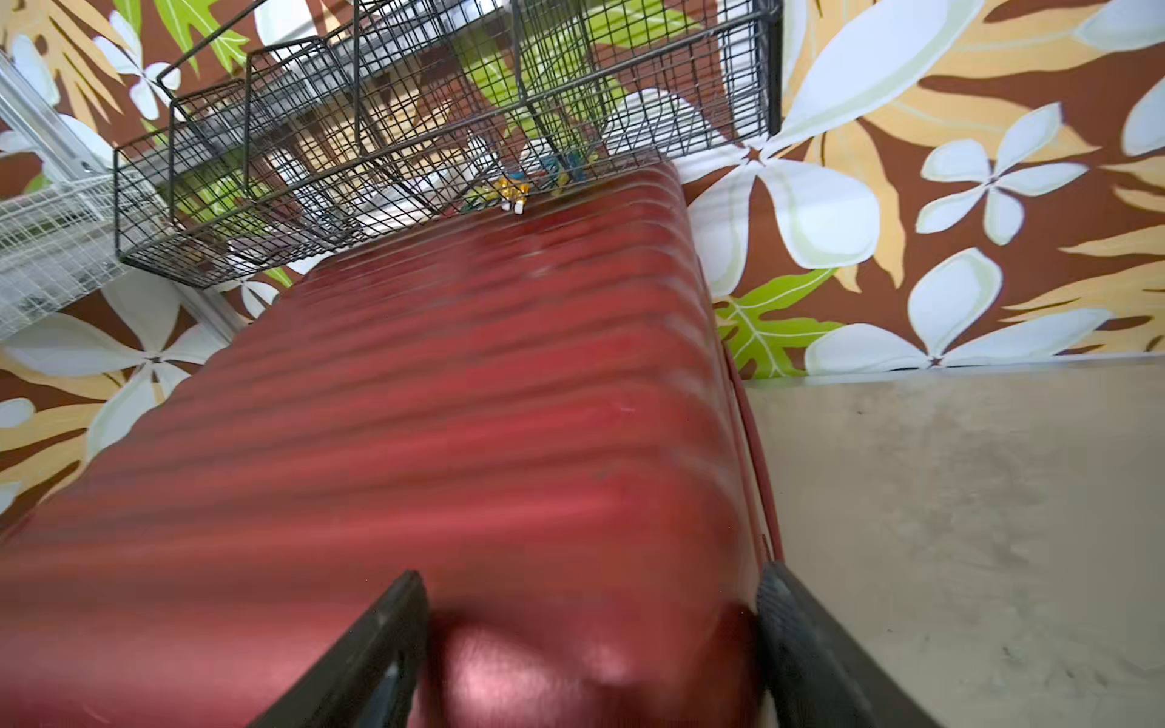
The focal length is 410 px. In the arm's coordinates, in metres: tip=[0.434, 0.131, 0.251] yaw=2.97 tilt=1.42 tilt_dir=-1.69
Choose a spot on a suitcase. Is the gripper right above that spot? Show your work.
Suitcase: pixel (471, 415)
Going straight down, the gripper lands at: (581, 595)
Offset right in the picture ≈ -0.040 m
Offset up in the picture ≈ 0.063 m
Picture right, in the arm's axes = (cos(yaw), sin(yaw)) = (cos(2.97), sin(2.97)) = (-0.985, 0.171)
Picture up, in the arm's axes = (-sin(yaw), cos(yaw)) = (-0.171, -0.985)
Move = offset right * picture right + offset up * picture up = -0.040 * (-0.985, 0.171) + 0.063 * (-0.171, -0.985) = (0.029, -0.069) m
Goal = tip + move = (0.434, 0.131) + (0.029, -0.069) = (0.463, 0.062) m
Length of the move = sqrt(0.029^2 + (-0.069)^2) = 0.075 m
Lined up (within 0.02 m)? 0.075 >= 0.02, so no
